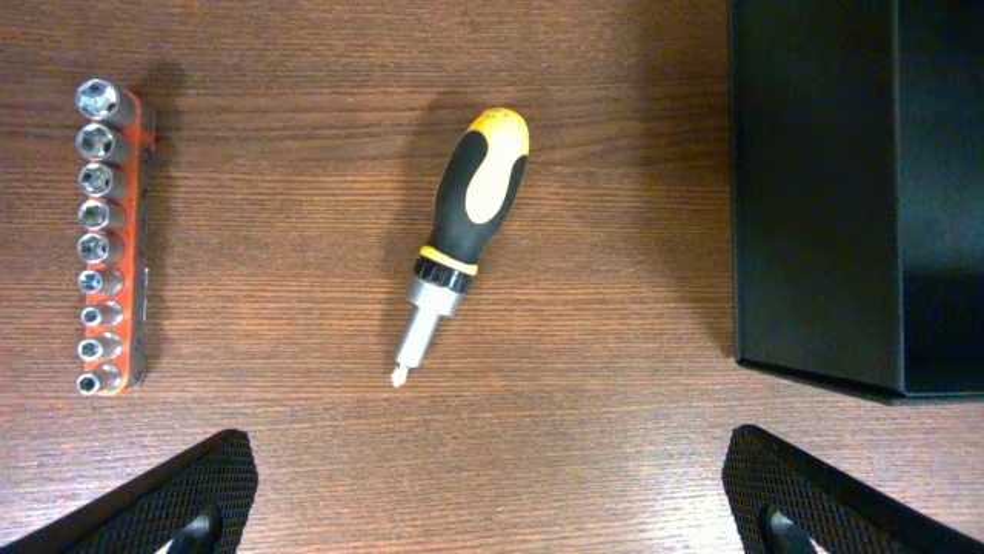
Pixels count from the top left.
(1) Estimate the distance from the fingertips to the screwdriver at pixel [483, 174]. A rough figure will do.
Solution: It's 0.12 meters.
